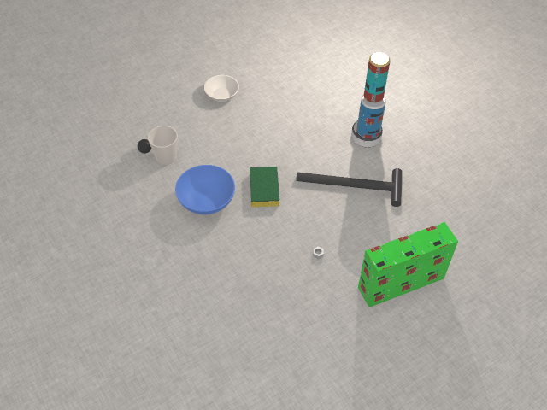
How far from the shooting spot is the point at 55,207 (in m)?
1.89

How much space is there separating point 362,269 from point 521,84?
90.2cm

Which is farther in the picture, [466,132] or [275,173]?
[466,132]

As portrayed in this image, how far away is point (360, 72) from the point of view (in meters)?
2.20

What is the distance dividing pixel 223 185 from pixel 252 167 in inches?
3.65

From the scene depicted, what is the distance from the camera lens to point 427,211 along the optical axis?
74.30 inches

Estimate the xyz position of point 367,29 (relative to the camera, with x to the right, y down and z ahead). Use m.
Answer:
(0.301, -0.565, 2.323)

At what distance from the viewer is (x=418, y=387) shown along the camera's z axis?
1.60m

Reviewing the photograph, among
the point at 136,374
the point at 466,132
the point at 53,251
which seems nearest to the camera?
the point at 136,374

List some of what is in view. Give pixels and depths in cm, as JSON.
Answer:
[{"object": "box", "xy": [406, 264], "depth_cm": 161.5}, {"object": "bowl", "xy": [221, 87], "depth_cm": 215.1}]

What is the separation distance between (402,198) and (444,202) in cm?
10.8

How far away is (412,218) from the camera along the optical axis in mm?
1873

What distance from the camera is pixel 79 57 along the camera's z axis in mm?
2231

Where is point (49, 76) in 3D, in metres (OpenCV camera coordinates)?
(-0.674, -0.388, 2.179)

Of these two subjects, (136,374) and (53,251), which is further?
(53,251)

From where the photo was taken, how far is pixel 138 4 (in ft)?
7.84

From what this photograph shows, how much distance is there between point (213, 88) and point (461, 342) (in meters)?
1.02

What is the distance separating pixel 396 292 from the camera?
1710 mm
